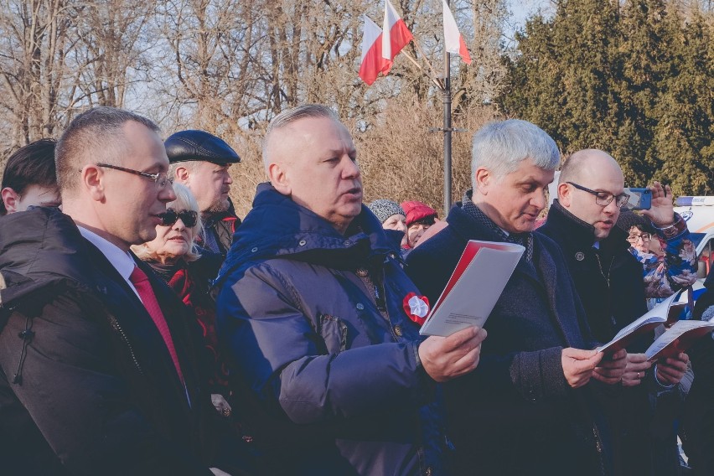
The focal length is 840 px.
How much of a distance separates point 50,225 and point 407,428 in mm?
1129

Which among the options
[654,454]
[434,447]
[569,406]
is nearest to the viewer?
[434,447]

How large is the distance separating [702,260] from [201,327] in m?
9.25

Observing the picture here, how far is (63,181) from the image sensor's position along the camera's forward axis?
91.4 inches

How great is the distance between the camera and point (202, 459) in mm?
2248

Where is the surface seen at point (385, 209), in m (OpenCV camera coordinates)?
(0.26, -0.26, 7.46)

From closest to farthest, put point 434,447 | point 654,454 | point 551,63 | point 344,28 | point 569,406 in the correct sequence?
point 434,447
point 569,406
point 654,454
point 551,63
point 344,28

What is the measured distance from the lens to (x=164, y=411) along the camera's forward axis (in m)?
2.10

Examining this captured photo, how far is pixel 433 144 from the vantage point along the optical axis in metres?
18.7

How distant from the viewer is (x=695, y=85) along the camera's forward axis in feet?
70.5

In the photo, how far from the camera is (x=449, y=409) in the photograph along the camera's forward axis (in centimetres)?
302

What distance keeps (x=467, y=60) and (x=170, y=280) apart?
38.2ft

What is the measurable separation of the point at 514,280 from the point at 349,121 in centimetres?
2071

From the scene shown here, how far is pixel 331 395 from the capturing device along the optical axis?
222 centimetres

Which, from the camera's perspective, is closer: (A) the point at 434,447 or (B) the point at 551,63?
(A) the point at 434,447

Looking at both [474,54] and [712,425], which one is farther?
[474,54]

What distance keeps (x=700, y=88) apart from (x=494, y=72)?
5421 mm

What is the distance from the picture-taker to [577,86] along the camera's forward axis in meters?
22.0

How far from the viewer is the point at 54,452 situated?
6.20 feet

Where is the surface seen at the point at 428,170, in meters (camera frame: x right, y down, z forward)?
(1.57, -1.48, 18.48)

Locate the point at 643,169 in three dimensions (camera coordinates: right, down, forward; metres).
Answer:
(7.54, -1.80, 22.16)

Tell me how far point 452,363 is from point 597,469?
1068mm

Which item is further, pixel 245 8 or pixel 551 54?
pixel 245 8
